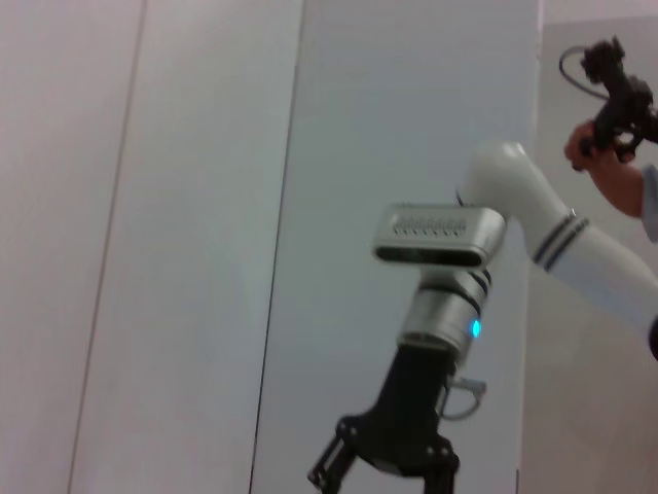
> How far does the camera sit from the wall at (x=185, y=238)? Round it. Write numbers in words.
seventy-six centimetres
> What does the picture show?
A white robot arm with a black gripper in front of pale panels, with a person's hand holding a dark device at the upper right.
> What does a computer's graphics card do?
Renders images for the display
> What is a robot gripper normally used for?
Grasping and moving objects
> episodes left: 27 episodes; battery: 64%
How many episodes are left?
There are 27 episodes left.
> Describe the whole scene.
A white and silver robot arm reaches in from the right, with a black gripper pointing down and a small blue light glowing on it. Behind it are plain, pale panels with thin dark seams. At the upper right, a hand holds a dark device with a cable.
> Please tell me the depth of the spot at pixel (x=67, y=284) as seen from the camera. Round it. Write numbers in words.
fifty-eight centimetres
